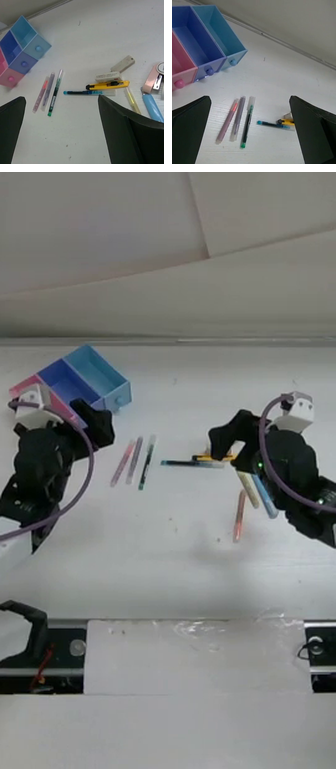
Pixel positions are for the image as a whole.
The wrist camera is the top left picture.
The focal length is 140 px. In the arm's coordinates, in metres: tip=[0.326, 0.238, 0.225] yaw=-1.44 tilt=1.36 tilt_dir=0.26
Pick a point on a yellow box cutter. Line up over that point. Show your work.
Yellow box cutter: at (107, 85)
Where the gripper would land: (112, 122)
Gap right in the image ≈ 0.005 m, after correcting for the viewing angle (in raw pixels, the point is left of the landing spot)
Gap up in the image ≈ 0.083 m
Image right, in the arm's axes = (cos(yaw), sin(yaw)) = (cos(-1.44), sin(-1.44)) = (0.130, -0.991)
Image up, in the arm's axes = (-sin(yaw), cos(yaw)) = (0.991, 0.130)
Move = gap right * image right + gap up * image up = 0.005 * (0.130, -0.991) + 0.083 * (0.991, 0.130) = (0.083, 0.006) m
Goal = tip + move = (0.326, 0.238) + (0.083, 0.006) = (0.409, 0.244) m
Length of the move = sqrt(0.083^2 + 0.006^2) = 0.083 m
Lined up to begin with (within 0.02 m)? 0.083 >= 0.02, so no
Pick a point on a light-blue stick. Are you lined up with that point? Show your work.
Light-blue stick: at (153, 108)
Where the gripper would land: (112, 122)
Gap right in the image ≈ 0.085 m
Gap up in the image ≈ 0.018 m
Image right, in the arm's axes = (cos(yaw), sin(yaw)) = (cos(-1.44), sin(-1.44)) = (0.130, -0.991)
Image up, in the arm's axes = (-sin(yaw), cos(yaw)) = (0.991, 0.130)
Move = gap right * image right + gap up * image up = 0.085 * (0.130, -0.991) + 0.018 * (0.991, 0.130) = (0.029, -0.082) m
Goal = tip + move = (0.326, 0.238) + (0.029, -0.082) = (0.355, 0.156) m
Length of the move = sqrt(0.029^2 + (-0.082)^2) = 0.087 m
Lined up (within 0.02 m)? 0.087 >= 0.02, so no
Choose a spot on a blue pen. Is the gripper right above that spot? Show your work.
Blue pen: at (81, 92)
Where the gripper would land: (112, 122)
Gap right in the image ≈ -0.064 m
Gap up in the image ≈ 0.081 m
Image right, in the arm's axes = (cos(yaw), sin(yaw)) = (cos(-1.44), sin(-1.44)) = (0.130, -0.991)
Image up, in the arm's axes = (-sin(yaw), cos(yaw)) = (0.991, 0.130)
Move = gap right * image right + gap up * image up = -0.064 * (0.130, -0.991) + 0.081 * (0.991, 0.130) = (0.072, 0.074) m
Goal = tip + move = (0.326, 0.238) + (0.072, 0.074) = (0.398, 0.312) m
Length of the move = sqrt(0.072^2 + 0.074^2) = 0.103 m
Lined up (within 0.02 m)? 0.103 >= 0.02, so no
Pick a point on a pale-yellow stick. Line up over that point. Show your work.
Pale-yellow stick: at (132, 100)
Where the gripper would land: (112, 122)
Gap right in the image ≈ 0.050 m
Gap up in the image ≈ 0.041 m
Image right, in the arm's axes = (cos(yaw), sin(yaw)) = (cos(-1.44), sin(-1.44)) = (0.130, -0.991)
Image up, in the arm's axes = (-sin(yaw), cos(yaw)) = (0.991, 0.130)
Move = gap right * image right + gap up * image up = 0.050 * (0.130, -0.991) + 0.041 * (0.991, 0.130) = (0.047, -0.044) m
Goal = tip + move = (0.326, 0.238) + (0.047, -0.044) = (0.373, 0.194) m
Length of the move = sqrt(0.047^2 + (-0.044)^2) = 0.064 m
Lined up to begin with (within 0.02 m)? 0.064 >= 0.02, so no
